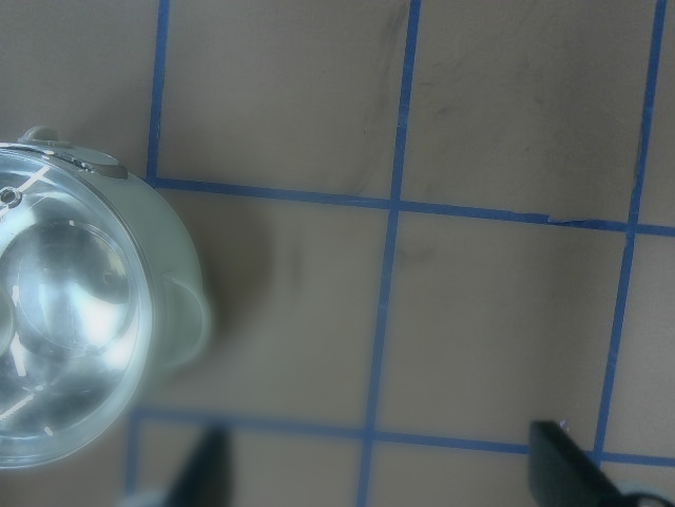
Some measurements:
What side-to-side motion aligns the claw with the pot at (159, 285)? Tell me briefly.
Just about 14.8 centimetres to the left.
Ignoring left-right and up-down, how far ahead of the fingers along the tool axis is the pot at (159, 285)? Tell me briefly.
About 20.9 centimetres along the axis.
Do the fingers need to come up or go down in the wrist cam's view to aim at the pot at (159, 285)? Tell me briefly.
Up, as the camera sees it.
